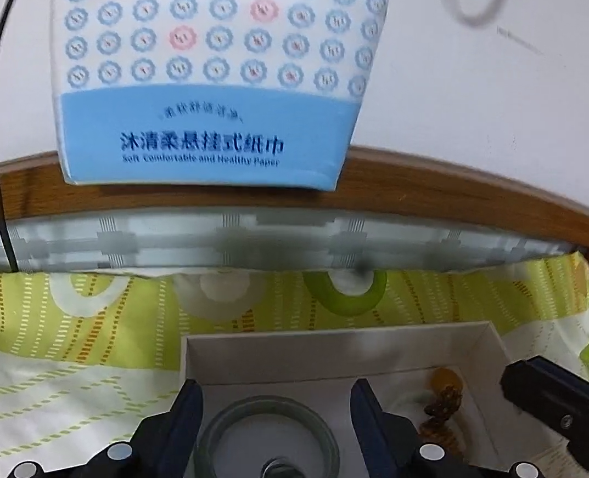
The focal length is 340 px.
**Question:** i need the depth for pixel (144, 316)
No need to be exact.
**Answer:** 20 cm

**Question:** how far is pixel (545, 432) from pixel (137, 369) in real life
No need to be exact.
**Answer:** 24 cm

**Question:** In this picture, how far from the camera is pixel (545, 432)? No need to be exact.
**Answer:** 12 cm

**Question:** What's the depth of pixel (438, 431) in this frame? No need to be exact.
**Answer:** 16 cm

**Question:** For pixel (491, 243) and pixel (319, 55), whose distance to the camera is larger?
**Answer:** pixel (491, 243)

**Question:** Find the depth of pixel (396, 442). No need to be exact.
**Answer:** 7 cm

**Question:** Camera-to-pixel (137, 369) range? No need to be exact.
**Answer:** 18 cm

